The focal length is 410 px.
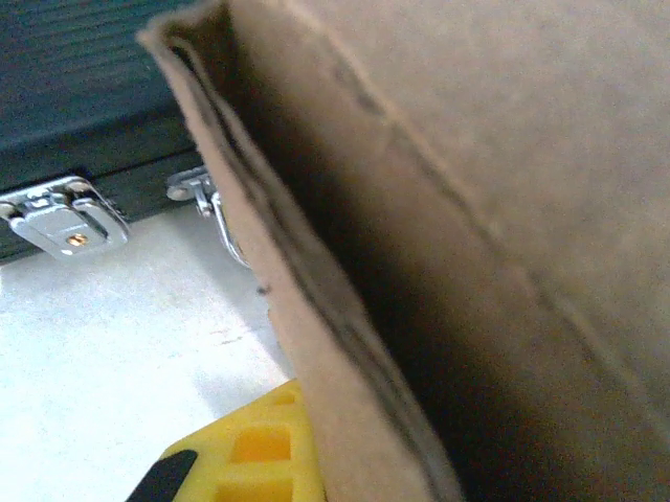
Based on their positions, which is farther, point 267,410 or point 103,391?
point 103,391

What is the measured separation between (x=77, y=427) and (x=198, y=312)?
5.5cm

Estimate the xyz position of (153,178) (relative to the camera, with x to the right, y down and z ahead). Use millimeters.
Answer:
(-57, -24, 132)

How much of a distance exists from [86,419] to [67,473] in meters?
0.017

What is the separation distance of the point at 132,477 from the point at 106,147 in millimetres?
106

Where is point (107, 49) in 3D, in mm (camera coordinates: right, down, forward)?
(-64, -58, 117)

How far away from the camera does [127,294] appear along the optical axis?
0.512 feet

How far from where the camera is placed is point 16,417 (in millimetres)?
139

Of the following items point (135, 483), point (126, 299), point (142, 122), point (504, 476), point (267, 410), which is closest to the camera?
point (504, 476)

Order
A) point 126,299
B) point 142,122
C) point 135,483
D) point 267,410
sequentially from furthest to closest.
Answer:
1. point 126,299
2. point 135,483
3. point 142,122
4. point 267,410

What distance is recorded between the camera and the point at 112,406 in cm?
14.2

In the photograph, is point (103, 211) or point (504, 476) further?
point (103, 211)

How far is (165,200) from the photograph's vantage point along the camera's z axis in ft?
0.478

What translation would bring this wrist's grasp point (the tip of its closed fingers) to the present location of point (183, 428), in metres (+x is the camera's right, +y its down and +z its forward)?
(-0.051, 0.026, 0.049)

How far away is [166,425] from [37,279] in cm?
7.6

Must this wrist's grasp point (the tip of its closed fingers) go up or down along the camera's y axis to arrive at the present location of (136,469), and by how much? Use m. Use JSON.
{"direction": "down", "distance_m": 0.037}

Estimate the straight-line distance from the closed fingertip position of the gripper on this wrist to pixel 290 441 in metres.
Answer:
0.024

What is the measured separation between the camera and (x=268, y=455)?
0.237 ft

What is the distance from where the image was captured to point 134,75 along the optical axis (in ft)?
0.378

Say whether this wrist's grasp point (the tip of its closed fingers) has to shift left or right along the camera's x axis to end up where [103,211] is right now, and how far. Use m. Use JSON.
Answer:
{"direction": "left", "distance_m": 0.072}

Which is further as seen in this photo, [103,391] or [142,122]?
[103,391]

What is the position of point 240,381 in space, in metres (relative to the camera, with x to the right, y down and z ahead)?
(-0.032, 0.047, 0.148)

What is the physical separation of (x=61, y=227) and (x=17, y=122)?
3.1 centimetres

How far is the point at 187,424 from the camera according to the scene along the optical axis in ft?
0.466

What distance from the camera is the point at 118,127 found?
0.370 feet

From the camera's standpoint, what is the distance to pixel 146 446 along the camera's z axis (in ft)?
0.455
